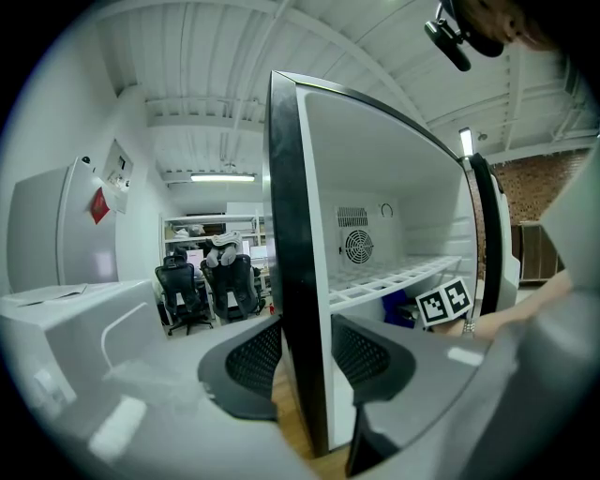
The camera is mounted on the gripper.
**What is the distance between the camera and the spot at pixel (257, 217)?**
around 305.3 centimeters

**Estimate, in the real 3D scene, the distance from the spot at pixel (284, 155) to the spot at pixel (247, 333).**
around 11.8 centimeters

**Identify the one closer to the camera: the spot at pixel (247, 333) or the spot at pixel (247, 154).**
the spot at pixel (247, 333)

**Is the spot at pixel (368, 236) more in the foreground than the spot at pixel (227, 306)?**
yep

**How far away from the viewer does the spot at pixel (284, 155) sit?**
around 8.9 centimeters

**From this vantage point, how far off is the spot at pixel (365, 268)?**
around 29.6 centimeters

